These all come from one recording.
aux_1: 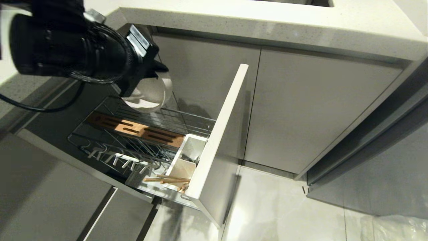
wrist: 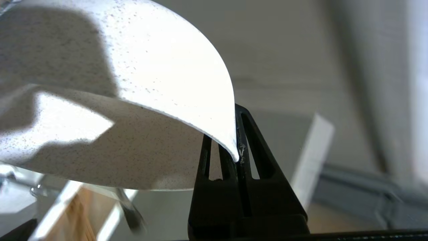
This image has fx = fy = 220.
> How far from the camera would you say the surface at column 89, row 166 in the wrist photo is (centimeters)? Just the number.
17.1
